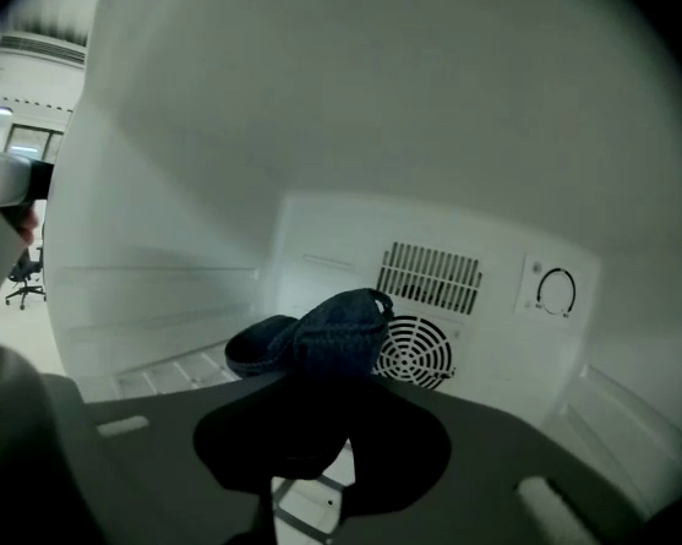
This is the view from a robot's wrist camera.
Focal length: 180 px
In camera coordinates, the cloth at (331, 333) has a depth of 79mm.
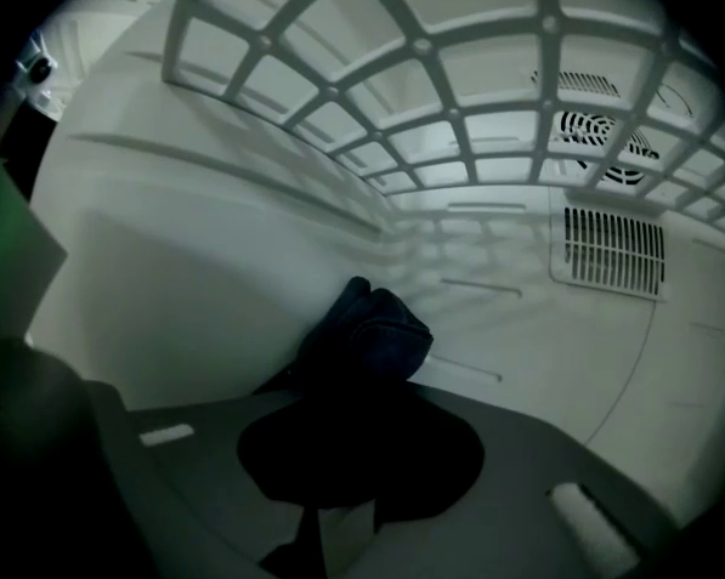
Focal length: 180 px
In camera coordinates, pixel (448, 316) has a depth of 129mm.
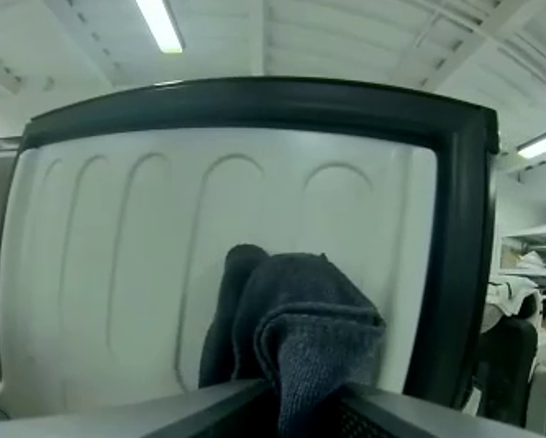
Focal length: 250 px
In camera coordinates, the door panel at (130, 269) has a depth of 152mm.
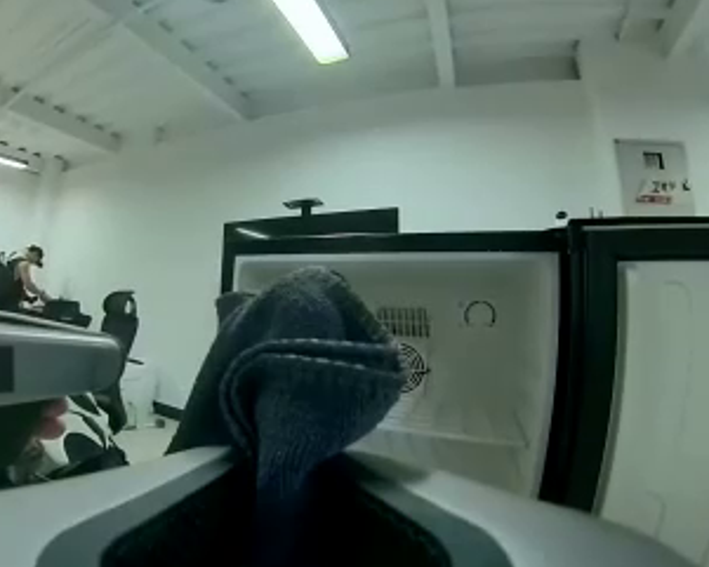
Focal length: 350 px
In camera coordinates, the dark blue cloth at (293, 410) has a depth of 93mm.
